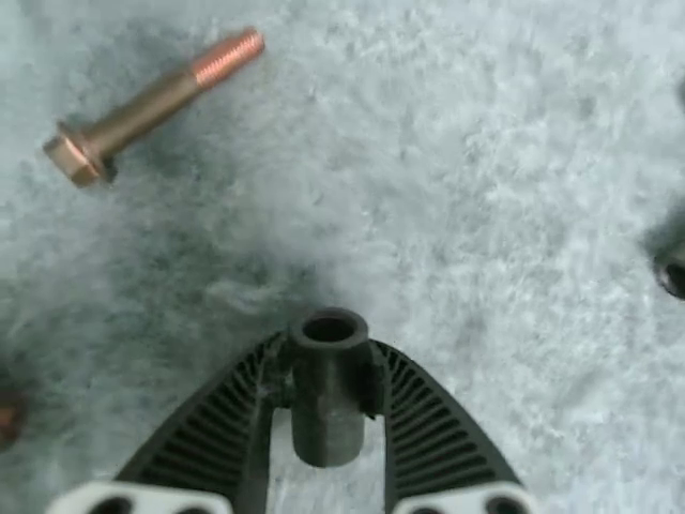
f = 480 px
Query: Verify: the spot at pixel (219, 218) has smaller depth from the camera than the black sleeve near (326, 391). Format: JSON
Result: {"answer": false}
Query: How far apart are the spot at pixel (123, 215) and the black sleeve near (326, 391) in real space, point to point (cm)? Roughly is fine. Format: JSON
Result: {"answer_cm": 8}
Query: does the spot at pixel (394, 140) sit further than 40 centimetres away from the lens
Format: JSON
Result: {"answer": false}
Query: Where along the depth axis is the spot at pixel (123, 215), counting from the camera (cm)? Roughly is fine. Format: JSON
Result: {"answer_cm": 14}
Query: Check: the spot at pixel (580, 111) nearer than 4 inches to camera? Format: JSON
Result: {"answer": false}
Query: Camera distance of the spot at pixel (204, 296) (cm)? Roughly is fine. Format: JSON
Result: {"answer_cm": 14}
